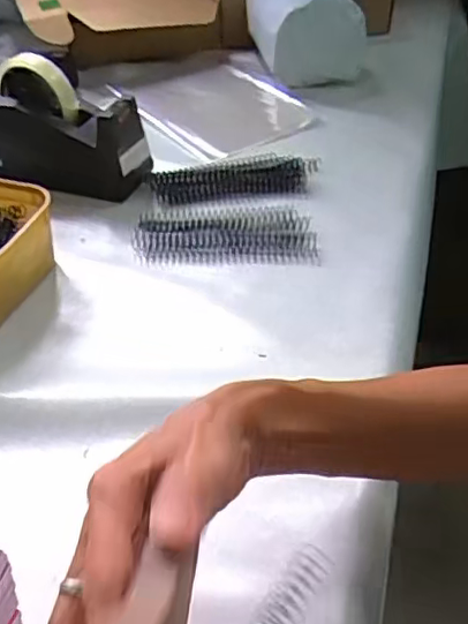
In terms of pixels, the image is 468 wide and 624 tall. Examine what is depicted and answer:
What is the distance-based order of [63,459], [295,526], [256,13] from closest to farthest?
[295,526], [63,459], [256,13]

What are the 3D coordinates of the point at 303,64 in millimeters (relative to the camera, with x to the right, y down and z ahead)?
(101, -359, 975)

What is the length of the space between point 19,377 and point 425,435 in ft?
1.004

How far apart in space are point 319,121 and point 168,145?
0.190 metres

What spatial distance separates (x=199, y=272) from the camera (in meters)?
0.612

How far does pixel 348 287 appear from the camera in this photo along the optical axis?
57.9 centimetres

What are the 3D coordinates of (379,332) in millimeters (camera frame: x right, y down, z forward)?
(117, 17, 537)

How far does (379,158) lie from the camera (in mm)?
784

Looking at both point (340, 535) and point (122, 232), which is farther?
point (122, 232)

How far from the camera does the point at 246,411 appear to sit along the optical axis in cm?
32.2

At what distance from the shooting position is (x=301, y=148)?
765 mm

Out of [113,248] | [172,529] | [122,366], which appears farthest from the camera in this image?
[113,248]

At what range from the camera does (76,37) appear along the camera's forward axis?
932 millimetres

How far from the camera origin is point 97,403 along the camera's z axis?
481mm

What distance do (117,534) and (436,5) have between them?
1237mm

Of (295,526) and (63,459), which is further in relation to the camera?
(63,459)

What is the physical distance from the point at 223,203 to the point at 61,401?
0.289 m

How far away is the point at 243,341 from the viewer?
53.0cm

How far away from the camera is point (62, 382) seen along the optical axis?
49.7 centimetres

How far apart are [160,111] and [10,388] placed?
482 millimetres

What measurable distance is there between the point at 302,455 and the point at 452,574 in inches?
46.98

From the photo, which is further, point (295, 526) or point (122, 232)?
point (122, 232)

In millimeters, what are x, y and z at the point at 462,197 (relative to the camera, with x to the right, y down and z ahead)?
(530, -264, 1561)
